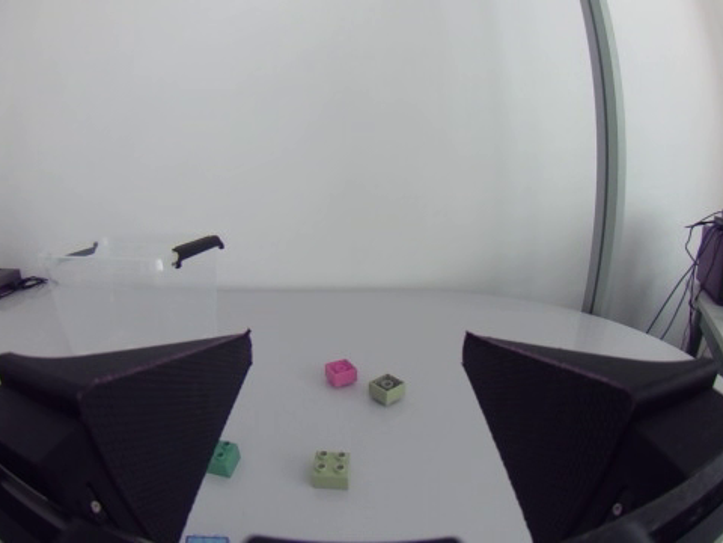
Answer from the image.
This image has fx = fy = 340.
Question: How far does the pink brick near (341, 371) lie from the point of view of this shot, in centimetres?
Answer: 42.4

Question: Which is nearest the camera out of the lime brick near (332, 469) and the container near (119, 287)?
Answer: lime brick

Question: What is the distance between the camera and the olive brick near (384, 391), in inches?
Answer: 14.8

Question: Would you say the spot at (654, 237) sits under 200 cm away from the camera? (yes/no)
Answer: Yes.

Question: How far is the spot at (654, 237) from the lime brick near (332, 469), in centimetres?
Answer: 119.8

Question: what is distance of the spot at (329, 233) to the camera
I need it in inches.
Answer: 31.0

